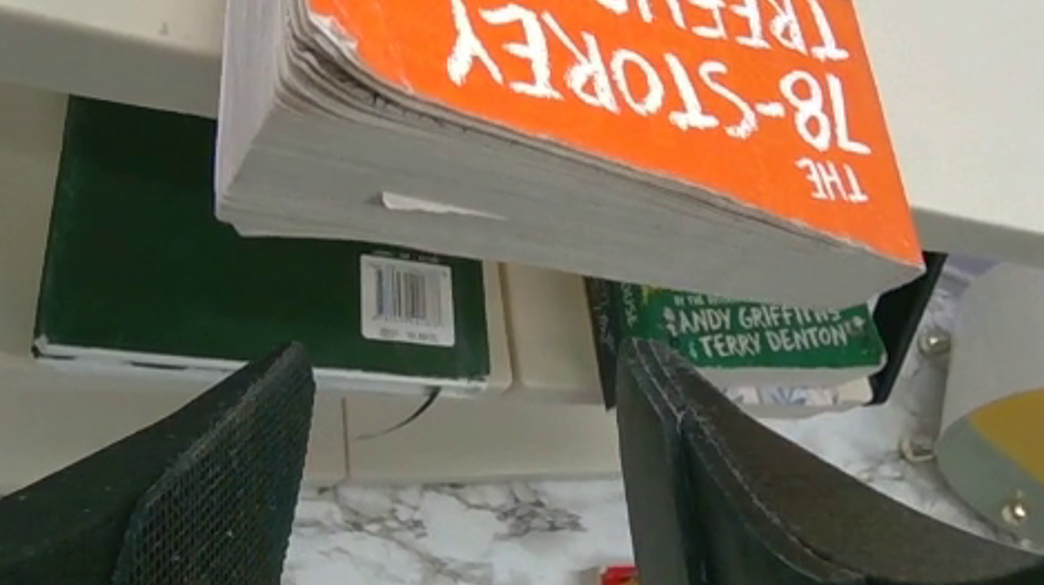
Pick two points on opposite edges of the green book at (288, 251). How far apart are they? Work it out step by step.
Real span ≈ 14.9 cm
Opposite edges: (50, 228), (482, 270)
Span in the image = √((482 − 50)² + (270 − 228)²) = 434 px
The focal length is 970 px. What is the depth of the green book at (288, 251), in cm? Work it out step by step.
Distance = focal length × real span ÷ span in the image = 970 × 14.9 ÷ 434 = 33.3 cm
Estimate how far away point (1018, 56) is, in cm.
34.8
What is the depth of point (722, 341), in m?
0.43
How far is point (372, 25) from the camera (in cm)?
12.4
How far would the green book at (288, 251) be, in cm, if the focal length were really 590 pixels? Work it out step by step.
Distance = focal length × real span ÷ span in the image = 590 × 14.9 ÷ 434 = 20.3 cm
